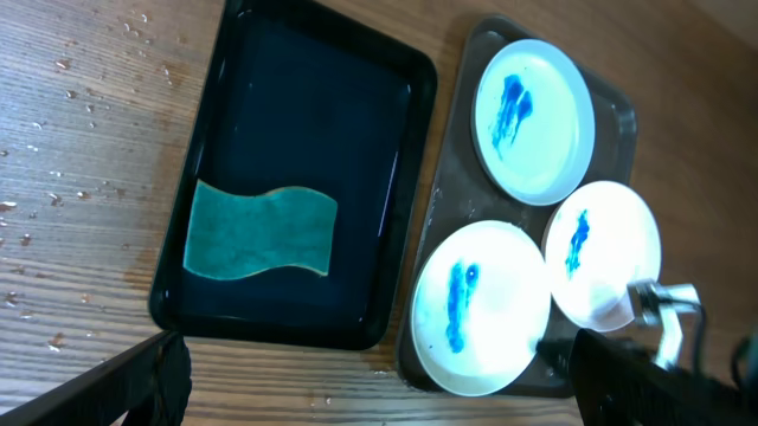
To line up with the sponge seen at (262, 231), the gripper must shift left.
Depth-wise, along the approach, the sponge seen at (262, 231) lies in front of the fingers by 7.5 inches.
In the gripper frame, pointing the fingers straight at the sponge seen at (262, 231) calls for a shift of 3.6 inches to the left and 2.8 inches down.
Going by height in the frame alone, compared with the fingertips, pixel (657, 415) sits lower.
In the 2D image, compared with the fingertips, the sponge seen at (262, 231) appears higher.
